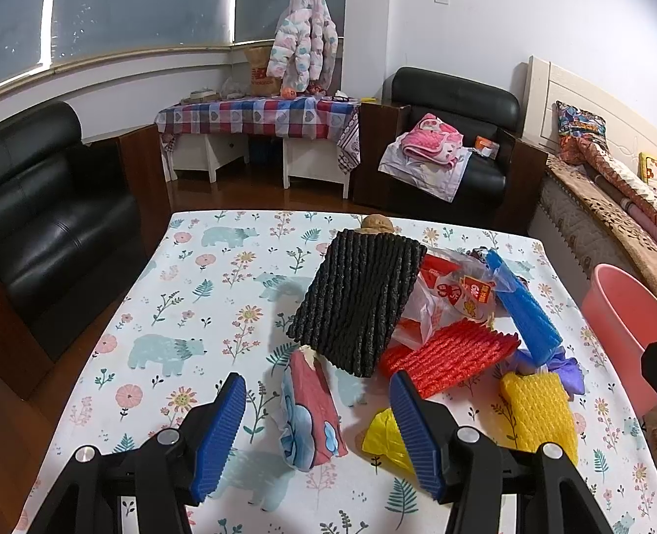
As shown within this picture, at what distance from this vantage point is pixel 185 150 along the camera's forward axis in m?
1.73

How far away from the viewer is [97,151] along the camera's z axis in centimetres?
78.5

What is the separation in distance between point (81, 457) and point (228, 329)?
183 millimetres

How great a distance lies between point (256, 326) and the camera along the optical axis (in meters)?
0.24

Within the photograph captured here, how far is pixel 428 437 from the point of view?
0.07 meters

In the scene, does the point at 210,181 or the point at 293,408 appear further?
the point at 210,181

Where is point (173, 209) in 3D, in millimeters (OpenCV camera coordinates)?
(-867, -342, 1541)

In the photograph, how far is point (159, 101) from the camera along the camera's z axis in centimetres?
154.0

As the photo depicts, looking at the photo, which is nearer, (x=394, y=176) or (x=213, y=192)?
(x=394, y=176)

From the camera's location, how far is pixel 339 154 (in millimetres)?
1444

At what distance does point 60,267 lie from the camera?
61.9 cm

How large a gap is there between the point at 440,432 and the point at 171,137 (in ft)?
6.93

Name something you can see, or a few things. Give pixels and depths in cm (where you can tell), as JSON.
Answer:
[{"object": "pink-and-blue packet", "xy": [310, 411], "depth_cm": 15.2}, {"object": "floral tablecloth", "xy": [204, 312], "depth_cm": 24.4}, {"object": "red foam net", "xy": [451, 357]}, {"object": "plastic bag", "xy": [458, 295]}, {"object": "black foam net", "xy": [356, 302]}]

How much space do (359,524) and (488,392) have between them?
0.449 feet

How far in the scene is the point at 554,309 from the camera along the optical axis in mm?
276

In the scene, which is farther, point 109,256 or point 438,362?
point 109,256

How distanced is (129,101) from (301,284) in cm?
185.4

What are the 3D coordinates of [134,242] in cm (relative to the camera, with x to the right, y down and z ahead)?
(-67.0, -10.4, 90.2)
